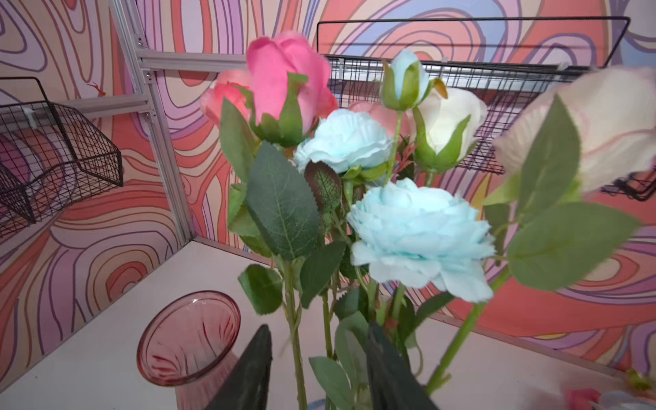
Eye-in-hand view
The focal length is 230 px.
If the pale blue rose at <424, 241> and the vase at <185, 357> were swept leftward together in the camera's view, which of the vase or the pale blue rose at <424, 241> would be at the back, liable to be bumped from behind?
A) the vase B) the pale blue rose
B
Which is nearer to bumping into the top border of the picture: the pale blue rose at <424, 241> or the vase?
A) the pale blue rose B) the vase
A
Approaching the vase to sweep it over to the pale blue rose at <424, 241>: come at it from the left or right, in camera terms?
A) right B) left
B
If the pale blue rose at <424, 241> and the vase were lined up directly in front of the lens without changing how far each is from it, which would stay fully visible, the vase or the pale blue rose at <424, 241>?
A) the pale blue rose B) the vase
A
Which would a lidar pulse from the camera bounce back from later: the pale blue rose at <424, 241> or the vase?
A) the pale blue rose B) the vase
B
